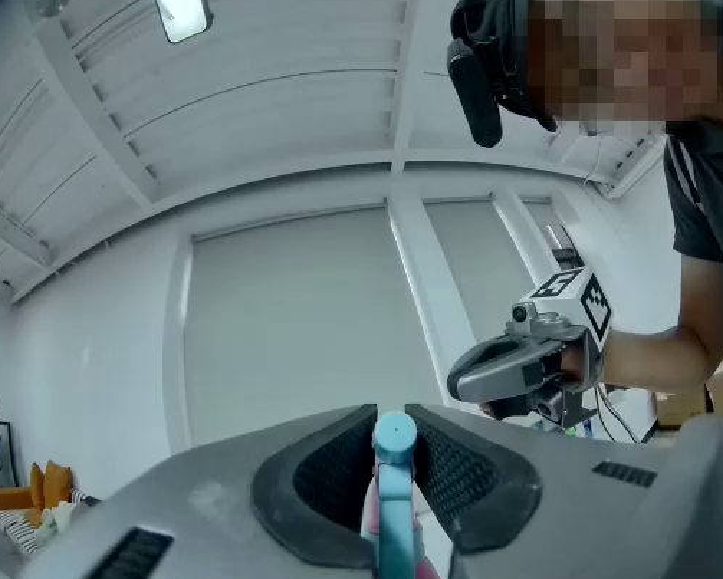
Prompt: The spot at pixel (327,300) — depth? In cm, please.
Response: 125.8 centimeters

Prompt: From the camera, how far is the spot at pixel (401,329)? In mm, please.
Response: 1192 millimeters

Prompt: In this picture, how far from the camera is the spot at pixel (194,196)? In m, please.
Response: 1.224 meters

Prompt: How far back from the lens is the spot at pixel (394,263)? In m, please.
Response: 1.342 meters

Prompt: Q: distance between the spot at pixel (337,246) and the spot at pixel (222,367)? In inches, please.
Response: 39.8 inches

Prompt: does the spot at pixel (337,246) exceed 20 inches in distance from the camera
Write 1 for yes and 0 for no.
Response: 1

